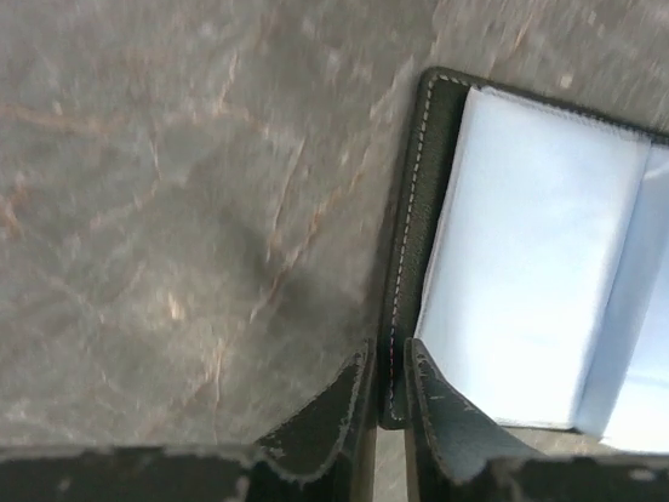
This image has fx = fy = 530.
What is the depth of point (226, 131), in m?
0.144
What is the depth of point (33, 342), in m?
0.142
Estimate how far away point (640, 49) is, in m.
0.165
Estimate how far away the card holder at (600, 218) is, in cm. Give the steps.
Physical size: about 10.0 cm
Edges: (575, 426), (652, 131)
Size in pixels = sqrt((652 - 575)^2 + (426 - 131)^2) = 305 px
Depth = focal length * physical size / size in pixels = 530 * 10.0 / 305 = 17.4 cm
